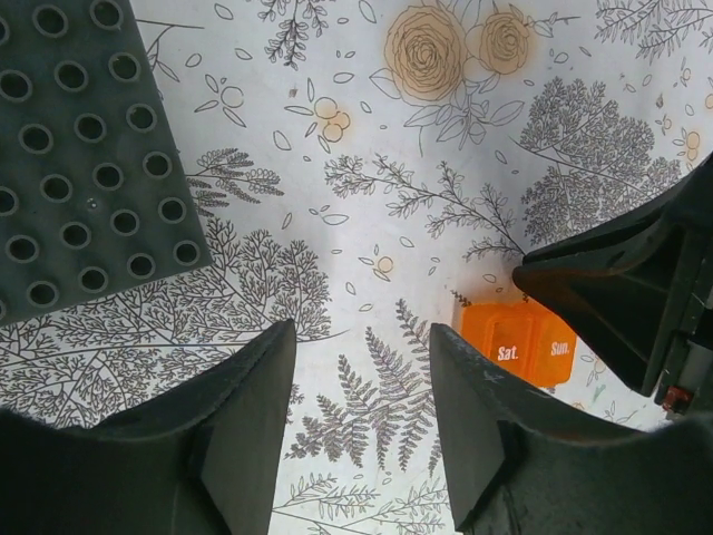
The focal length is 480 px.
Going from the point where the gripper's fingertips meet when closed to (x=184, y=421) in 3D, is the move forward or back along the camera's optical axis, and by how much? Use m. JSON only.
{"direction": "back", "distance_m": 0.077}

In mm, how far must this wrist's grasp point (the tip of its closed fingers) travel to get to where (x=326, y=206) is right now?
73

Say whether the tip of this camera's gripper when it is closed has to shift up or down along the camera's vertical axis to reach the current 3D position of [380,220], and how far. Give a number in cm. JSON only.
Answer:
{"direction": "up", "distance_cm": 4.1}

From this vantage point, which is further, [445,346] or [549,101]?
[549,101]

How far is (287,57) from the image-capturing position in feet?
0.61

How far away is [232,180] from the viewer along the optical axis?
18.8 centimetres

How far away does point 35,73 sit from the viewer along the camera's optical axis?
0.505ft

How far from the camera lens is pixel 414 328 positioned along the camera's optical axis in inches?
9.11

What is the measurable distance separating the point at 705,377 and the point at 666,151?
6.77 inches

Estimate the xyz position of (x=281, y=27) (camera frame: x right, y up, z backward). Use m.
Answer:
(-0.029, 0.091, -0.183)

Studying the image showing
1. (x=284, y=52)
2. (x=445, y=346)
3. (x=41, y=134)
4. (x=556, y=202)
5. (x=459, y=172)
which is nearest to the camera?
(x=445, y=346)

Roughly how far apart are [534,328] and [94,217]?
0.19m

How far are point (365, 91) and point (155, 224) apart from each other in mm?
99

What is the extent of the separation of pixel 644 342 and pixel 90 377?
215 millimetres

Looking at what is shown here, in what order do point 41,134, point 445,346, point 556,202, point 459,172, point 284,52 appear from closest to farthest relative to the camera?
1. point 445,346
2. point 41,134
3. point 284,52
4. point 459,172
5. point 556,202

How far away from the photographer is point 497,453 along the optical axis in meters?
0.07

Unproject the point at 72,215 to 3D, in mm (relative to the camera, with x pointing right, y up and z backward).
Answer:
(-97, 18, -165)

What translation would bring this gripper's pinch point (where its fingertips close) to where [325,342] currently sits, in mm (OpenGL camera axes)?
(-15, -14, -67)

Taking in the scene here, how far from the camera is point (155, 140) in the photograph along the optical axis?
0.17 m

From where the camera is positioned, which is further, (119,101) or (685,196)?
(119,101)

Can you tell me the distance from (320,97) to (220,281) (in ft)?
0.28

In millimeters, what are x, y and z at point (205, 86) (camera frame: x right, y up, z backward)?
(-56, 67, -178)

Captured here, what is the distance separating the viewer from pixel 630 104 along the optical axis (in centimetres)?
25.0

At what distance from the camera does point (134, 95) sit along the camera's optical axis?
16.4cm

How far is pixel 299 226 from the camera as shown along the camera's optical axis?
0.20 metres

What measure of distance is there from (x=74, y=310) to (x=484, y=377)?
0.506ft

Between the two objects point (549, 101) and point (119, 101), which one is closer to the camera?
point (119, 101)
